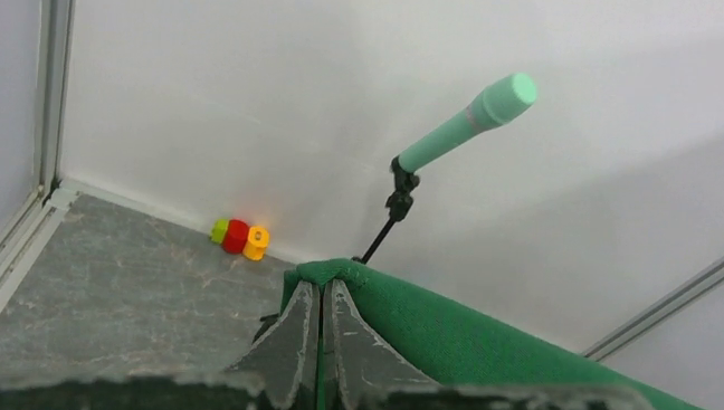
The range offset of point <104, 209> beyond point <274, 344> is 0.69m.
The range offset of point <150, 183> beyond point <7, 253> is 0.16m.
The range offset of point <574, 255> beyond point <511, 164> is 0.13m.
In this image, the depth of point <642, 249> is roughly 0.94m.
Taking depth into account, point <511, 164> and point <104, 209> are 0.68m apart.
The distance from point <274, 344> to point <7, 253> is 0.76m.
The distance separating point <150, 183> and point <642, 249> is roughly 0.92m.
